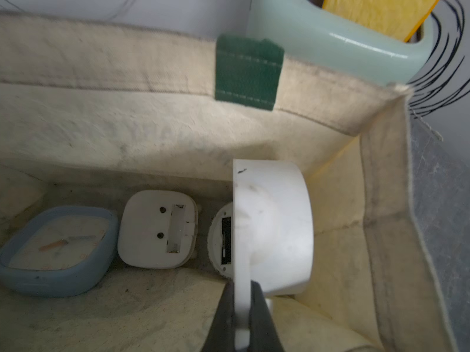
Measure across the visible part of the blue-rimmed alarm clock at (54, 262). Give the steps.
Actual size ≈ 9.9 cm
Edges: (52, 296), (58, 207)
Apparent size = √((58 − 52)² + (296 − 207)²) = 89 px
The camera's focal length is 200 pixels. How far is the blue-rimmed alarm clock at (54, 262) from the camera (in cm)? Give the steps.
Distance = focal length × actual size / apparent size = 200 × 9.9 / 89 = 22.2 cm
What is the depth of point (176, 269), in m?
0.253
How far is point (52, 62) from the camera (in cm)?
9.2
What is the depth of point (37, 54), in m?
0.089
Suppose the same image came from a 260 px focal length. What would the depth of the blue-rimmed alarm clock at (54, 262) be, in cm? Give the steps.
Distance = focal length × actual size / apparent size = 260 × 9.9 / 89 = 28.9 cm
